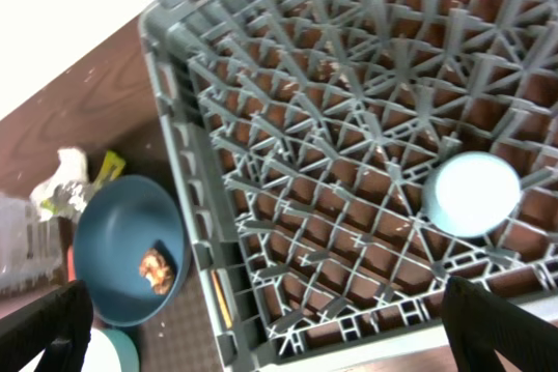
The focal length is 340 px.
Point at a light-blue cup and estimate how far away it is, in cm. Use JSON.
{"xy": [473, 186], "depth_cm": 25.5}
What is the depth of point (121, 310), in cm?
47.2
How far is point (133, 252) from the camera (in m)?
0.511
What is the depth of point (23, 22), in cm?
54.1
